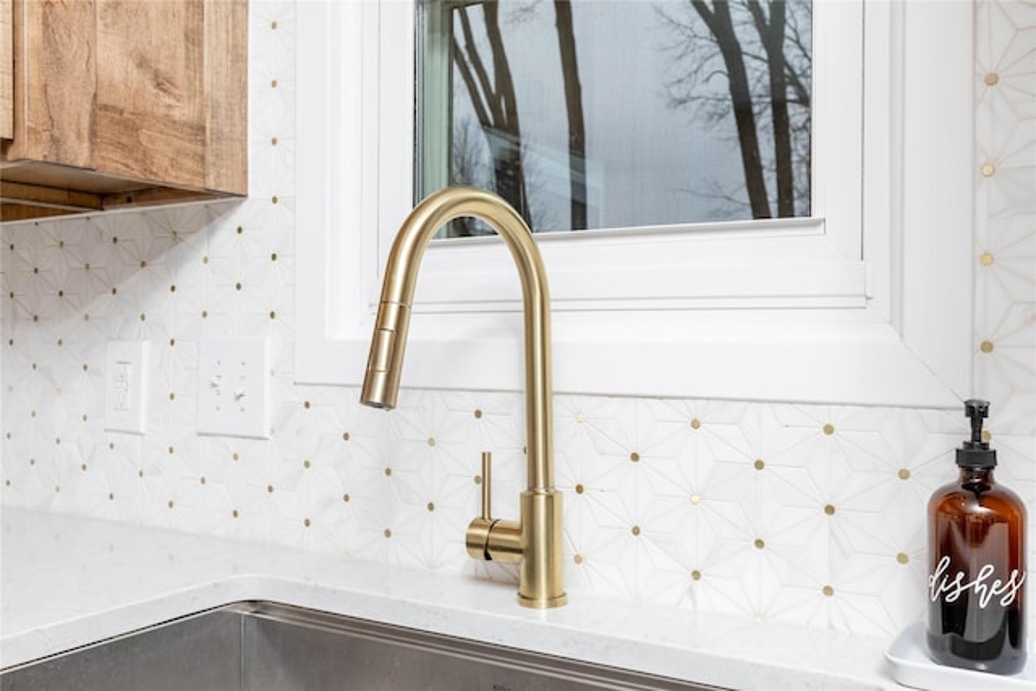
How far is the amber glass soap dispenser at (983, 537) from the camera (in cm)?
68.9
